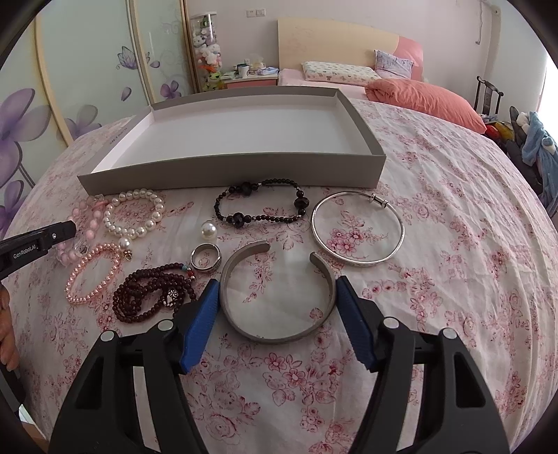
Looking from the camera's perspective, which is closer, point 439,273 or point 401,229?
point 439,273

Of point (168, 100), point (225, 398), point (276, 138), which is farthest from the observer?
point (168, 100)

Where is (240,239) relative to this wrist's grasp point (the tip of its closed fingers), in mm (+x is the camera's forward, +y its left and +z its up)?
(18, 27, 28)

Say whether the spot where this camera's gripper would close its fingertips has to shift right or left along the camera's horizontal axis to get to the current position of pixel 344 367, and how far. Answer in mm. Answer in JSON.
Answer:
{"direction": "right", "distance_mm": 34}

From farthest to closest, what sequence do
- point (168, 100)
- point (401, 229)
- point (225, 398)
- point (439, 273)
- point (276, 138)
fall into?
1. point (168, 100)
2. point (276, 138)
3. point (401, 229)
4. point (439, 273)
5. point (225, 398)

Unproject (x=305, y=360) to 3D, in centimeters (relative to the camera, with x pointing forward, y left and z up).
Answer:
(9.7, -1.4, -7.0)

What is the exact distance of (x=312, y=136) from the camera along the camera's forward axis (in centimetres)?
23.1

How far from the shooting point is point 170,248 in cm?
14.4

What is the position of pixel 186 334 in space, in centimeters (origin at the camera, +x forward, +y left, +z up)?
(7.0, 3.5, -4.1)

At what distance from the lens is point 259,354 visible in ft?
0.329

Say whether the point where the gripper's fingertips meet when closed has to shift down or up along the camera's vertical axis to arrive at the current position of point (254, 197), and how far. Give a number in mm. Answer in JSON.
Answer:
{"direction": "up", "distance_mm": 60}

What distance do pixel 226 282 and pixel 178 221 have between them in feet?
0.230

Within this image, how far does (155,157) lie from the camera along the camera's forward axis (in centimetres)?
22.3

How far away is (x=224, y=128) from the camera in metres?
0.254

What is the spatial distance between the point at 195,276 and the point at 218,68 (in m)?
2.159

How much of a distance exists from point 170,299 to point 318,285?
92 mm

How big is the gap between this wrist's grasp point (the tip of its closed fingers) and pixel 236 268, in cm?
3.0

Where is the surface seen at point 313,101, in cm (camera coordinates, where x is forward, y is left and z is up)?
(29.0, -5.4, 19.4)

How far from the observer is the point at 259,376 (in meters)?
0.092

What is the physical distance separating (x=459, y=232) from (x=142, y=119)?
0.452 meters

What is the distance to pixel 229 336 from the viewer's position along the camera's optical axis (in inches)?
4.18

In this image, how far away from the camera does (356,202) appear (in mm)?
167

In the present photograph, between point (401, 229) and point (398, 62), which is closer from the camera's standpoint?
point (401, 229)

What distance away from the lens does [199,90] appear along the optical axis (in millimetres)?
1832

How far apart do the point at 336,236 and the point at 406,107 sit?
3.515ft

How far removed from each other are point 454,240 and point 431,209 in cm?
3.6

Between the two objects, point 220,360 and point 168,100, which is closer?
point 220,360
